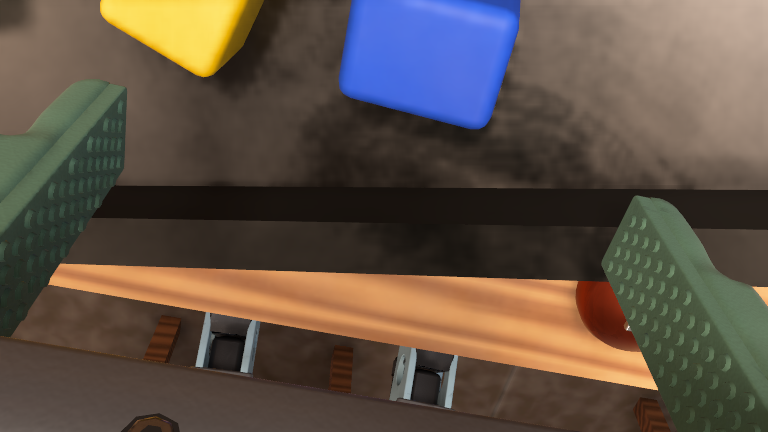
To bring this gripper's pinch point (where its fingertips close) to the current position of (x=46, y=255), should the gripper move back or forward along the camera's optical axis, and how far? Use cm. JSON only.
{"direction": "back", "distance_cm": 4.2}

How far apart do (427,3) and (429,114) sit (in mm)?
26

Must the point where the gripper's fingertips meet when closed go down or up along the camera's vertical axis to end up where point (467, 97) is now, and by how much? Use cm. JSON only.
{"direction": "up", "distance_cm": 2.0}

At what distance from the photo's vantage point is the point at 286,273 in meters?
0.371

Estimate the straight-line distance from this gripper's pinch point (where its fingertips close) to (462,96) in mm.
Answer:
28

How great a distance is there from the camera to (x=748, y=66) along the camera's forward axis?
0.171 m

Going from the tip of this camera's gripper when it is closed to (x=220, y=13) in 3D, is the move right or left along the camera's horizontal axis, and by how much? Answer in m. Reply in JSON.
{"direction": "left", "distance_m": 0.038}

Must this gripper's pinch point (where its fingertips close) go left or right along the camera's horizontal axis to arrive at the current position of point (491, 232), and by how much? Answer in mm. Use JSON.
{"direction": "right", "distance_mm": 30}

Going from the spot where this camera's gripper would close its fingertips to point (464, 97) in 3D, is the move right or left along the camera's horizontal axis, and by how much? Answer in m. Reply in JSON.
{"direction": "right", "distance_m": 0.019}

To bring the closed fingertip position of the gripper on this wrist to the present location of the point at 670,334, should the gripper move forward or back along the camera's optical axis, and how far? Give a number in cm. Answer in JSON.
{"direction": "back", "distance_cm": 2.3}

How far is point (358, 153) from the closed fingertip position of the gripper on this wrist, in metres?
0.054

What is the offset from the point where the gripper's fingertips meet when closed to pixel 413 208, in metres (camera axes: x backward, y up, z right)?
(-0.045, -0.006, 0.009)

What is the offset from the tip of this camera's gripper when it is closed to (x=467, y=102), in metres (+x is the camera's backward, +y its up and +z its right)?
(-0.007, 0.019, 0.020)

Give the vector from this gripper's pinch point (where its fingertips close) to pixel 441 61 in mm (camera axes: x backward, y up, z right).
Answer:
(-3, 27, 13)

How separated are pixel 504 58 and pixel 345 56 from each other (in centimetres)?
3.7

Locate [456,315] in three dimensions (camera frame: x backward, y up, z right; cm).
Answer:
(-38.6, -5.6, 4.1)

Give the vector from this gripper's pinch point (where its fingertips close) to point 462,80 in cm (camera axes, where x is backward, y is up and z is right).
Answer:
(-0.4, 2.3, 1.8)

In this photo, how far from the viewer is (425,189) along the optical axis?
20.6 centimetres

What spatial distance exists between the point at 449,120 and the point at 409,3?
2.9 centimetres

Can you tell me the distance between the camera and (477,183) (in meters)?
0.203
